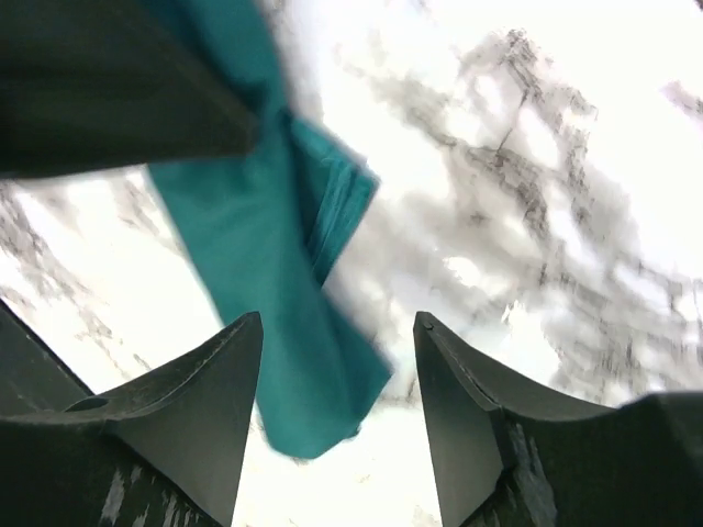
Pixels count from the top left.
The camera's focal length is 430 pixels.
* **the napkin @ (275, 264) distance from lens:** 0.17m
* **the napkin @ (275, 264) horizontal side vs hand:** left
